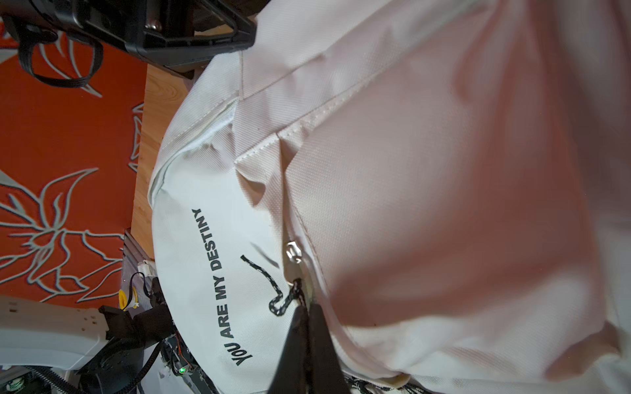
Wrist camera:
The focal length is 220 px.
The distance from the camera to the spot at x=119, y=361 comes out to 37.4 cm.
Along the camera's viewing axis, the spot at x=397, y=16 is 10.7 cm out.
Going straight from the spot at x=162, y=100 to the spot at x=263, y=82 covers 47.4 cm.
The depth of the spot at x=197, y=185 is 18.2 cm.
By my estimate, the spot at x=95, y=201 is 57.9 cm from the camera.
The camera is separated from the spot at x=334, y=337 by 11.6 cm.
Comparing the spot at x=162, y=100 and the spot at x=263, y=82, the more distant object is the spot at x=162, y=100.
